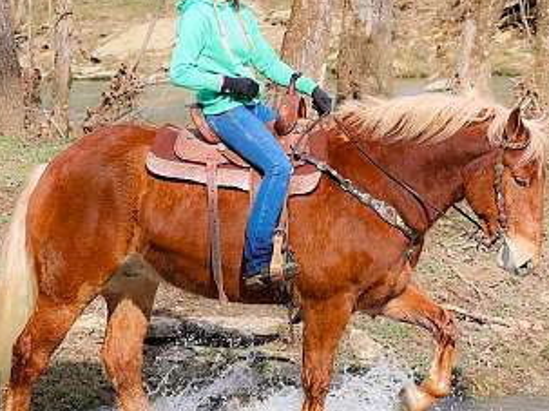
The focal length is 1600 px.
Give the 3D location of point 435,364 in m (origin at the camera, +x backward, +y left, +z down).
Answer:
(-9.89, -1.00, 0.99)

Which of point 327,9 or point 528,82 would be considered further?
point 528,82

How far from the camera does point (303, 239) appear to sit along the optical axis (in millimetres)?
9684

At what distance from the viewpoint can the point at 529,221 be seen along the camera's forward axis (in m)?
9.48

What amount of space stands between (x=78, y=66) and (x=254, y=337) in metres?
25.4

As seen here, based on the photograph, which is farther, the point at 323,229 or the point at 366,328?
the point at 366,328

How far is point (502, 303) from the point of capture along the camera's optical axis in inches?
496

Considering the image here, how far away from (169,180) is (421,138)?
5.18 feet

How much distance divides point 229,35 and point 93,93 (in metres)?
22.6

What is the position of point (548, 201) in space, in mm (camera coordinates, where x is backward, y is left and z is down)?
(-15512, -2654, -35)

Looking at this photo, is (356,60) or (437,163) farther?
(356,60)

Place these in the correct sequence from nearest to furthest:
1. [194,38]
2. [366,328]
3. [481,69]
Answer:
[194,38]
[366,328]
[481,69]

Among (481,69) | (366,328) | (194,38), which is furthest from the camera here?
(481,69)

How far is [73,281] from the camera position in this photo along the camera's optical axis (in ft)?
33.2

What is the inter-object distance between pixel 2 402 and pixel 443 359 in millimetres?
2832

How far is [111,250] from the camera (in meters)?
10.1

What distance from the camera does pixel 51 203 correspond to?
401 inches

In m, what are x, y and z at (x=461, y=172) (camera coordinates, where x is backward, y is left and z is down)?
(-9.68, -1.13, -0.20)

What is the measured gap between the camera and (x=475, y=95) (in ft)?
33.0

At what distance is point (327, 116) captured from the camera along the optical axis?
10.0 meters

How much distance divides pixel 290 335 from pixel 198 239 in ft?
7.31

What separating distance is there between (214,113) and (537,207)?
2.04 meters

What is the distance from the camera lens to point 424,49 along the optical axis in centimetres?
3763
